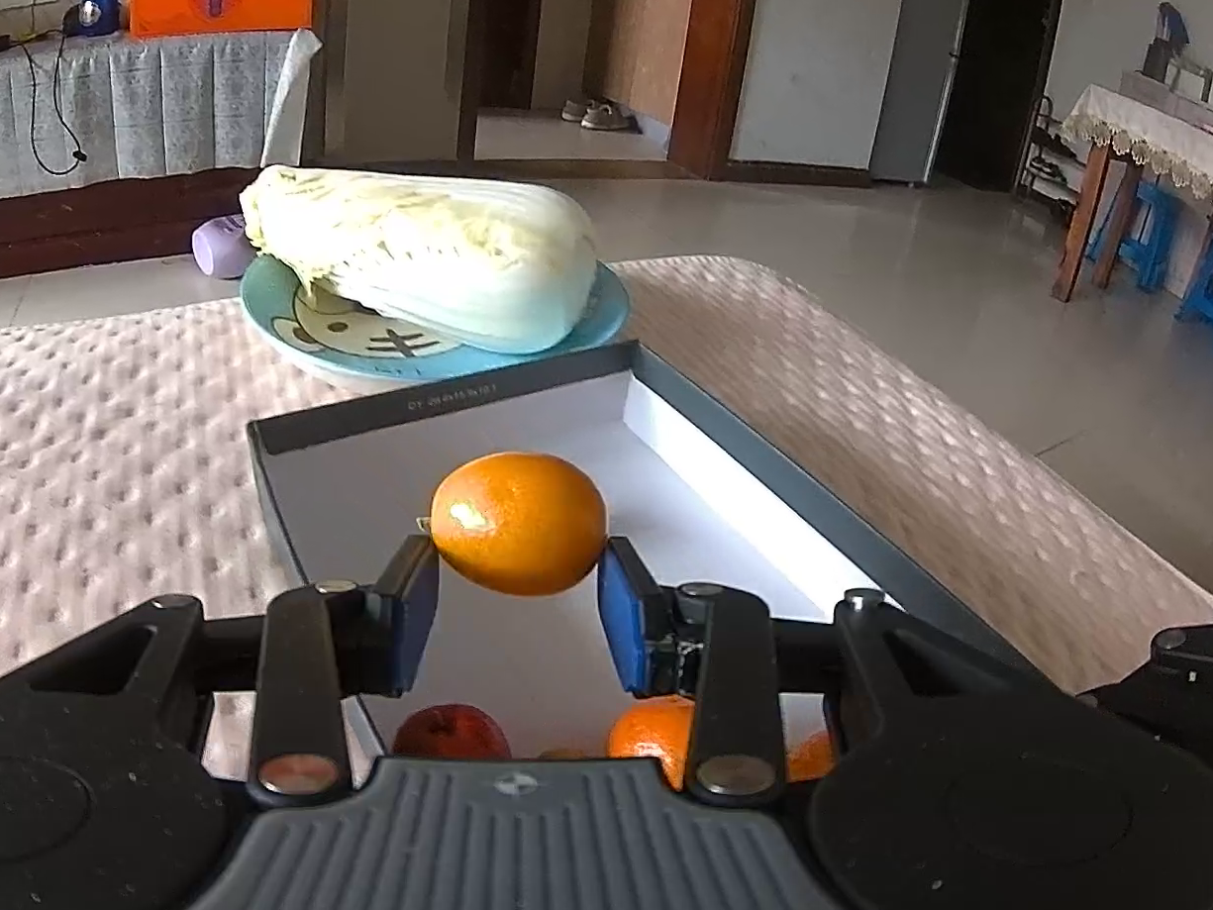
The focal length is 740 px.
Question: If a slot were cut just big enough for the orange at (518, 522) to pass through lying flat, could the cabbage at (484, 262) also pass through it?
Answer: No

Question: If the image is read out row by row starting from the top, is the cabbage at (484, 262) reached after the orange at (518, 522)?
Answer: No

Question: If the orange at (518, 522) rested centered on top of the cabbage at (484, 262), would it hide the cabbage at (484, 262) from a camera looking straight down?
Answer: No

